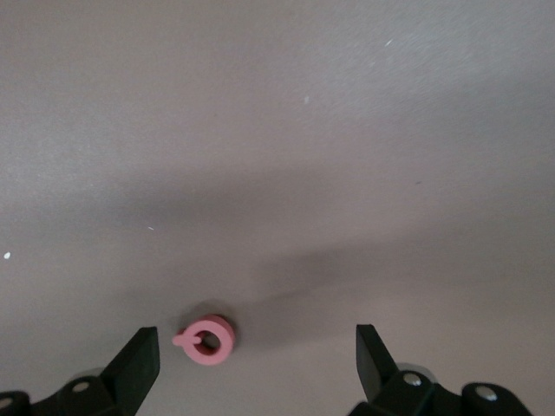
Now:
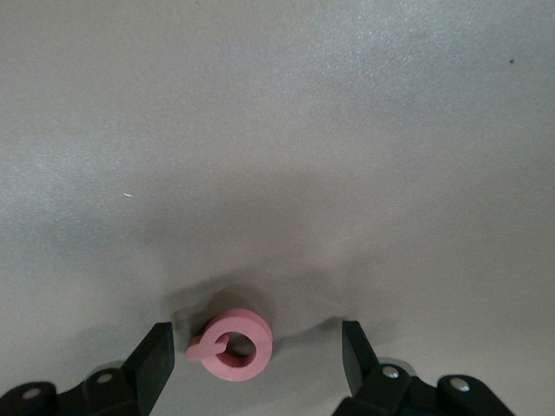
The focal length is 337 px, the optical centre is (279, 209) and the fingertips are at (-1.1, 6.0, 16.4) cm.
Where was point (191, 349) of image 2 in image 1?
[176, 339]
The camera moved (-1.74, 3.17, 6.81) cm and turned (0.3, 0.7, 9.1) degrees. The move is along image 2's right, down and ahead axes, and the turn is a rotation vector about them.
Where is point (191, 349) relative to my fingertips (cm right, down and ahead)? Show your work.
In image 1: (176, 339)
Lens distortion: small
Without the rotation = (176, 339) rotated by (-0.3, -0.7, -9.1) degrees = (193, 357)
Shift in y = 357 - 349 = 8 px, too small to triangulate
Estimated depth ≈ 14.9 cm
Right of the camera = (x - centre x) * depth / focal length = (191 - 279) * 14.9 / 337 = -3.9 cm
Down from the camera = (y - centre y) * depth / focal length = (349 - 209) * 14.9 / 337 = 6.2 cm
Offset = (right, down, depth) - fingertips = (-3.9, 6.2, 14.9) - (-1.1, 6.0, 16.4) = (-2.8, 0.2, -1.5) cm
Would the fingertips close on that exact spot? maybe
